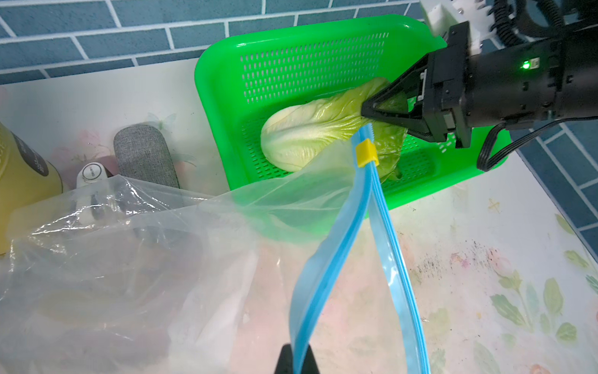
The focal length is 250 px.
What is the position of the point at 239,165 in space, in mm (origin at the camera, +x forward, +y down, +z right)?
(280, -20, -65)

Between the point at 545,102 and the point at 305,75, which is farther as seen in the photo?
the point at 305,75

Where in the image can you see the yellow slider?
(367, 154)

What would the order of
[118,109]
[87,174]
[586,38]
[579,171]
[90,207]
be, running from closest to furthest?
[586,38]
[90,207]
[87,174]
[118,109]
[579,171]

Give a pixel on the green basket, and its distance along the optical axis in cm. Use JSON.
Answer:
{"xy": [212, 87], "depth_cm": 31.5}

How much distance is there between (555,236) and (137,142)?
0.651 metres

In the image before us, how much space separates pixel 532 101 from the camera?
7.56 inches

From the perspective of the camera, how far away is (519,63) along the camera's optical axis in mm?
195

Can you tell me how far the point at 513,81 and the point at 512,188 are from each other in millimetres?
340

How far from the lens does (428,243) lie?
0.372 m

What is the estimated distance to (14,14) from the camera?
322 mm

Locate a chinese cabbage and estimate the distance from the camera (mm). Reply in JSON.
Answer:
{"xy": [307, 131], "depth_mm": 312}

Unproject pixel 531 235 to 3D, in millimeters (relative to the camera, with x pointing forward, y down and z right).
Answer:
(414, 75, 376)

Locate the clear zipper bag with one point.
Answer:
(129,273)

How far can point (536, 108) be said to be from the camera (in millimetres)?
192

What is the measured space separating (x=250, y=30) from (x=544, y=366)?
25.24 inches

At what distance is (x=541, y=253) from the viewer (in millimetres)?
403

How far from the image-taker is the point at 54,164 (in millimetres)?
328

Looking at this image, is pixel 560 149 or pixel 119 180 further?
pixel 560 149

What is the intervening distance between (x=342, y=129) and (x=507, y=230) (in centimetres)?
32.8

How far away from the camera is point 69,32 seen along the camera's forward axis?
1.176ft
